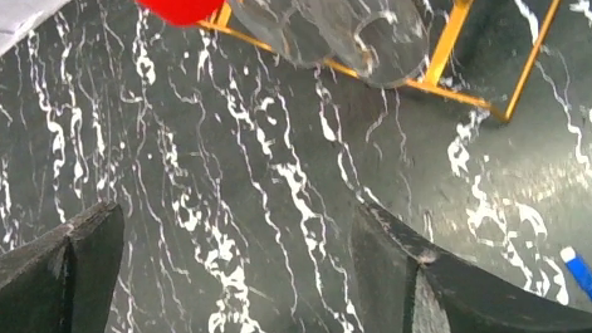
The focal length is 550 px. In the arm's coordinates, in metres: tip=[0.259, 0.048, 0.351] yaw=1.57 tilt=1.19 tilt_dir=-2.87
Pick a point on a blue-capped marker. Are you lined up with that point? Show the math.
Blue-capped marker: pixel (585, 278)
Spot straight below the gripper: (485, 255)
Offset right in the picture: about 0.068 m
Offset up in the picture: about -0.019 m
Picture right, in the arm's axes = (cos(yaw), sin(yaw)) = (cos(1.57), sin(1.57)) = (0.001, 1.000)
Picture up, in the arm's axes = (-sin(yaw), cos(yaw)) = (-1.000, 0.001)
Move = offset right * picture right + offset up * picture up = 0.068 * (0.001, 1.000) + (-0.019) * (-1.000, 0.001) = (0.019, 0.068) m
New position = tip + move = (0.259, 0.048) + (0.019, 0.068) = (0.278, 0.116) m
Distance to move = sqrt(0.019^2 + 0.068^2) = 0.071 m
Lined up (within 0.02 m)? 0.071 >= 0.02, so no
